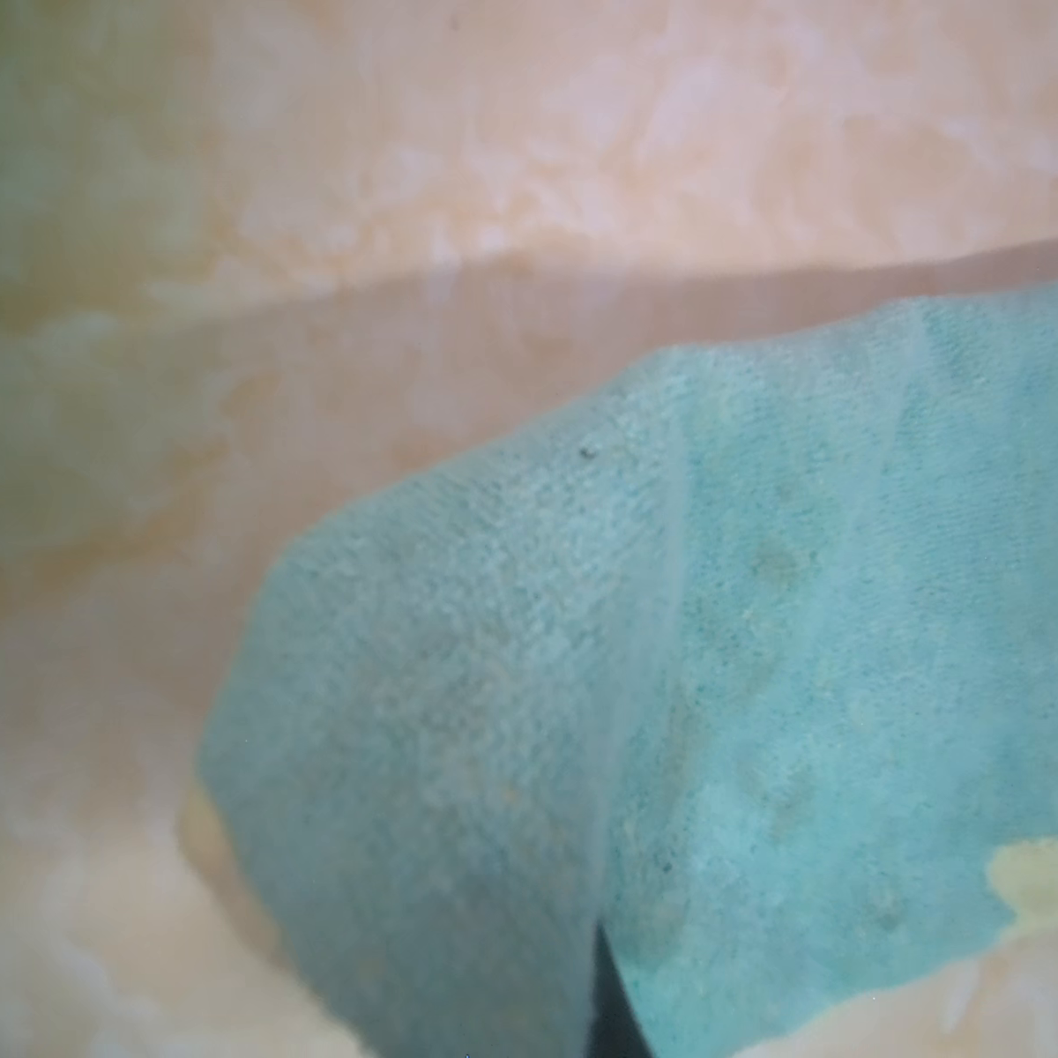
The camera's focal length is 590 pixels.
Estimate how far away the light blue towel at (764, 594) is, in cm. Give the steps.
Actual size ≈ 14.4 cm
Edge pixels: (675, 349), (906, 981)
Apparent size = √((906 - 675)² + (981 - 349)²) = 673 px
Distance from the camera = focal length · actual size / apparent size = 590 · 14.4 / 673 = 12.6 cm
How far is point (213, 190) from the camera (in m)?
0.13
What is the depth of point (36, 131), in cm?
12.4
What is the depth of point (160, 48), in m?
0.13
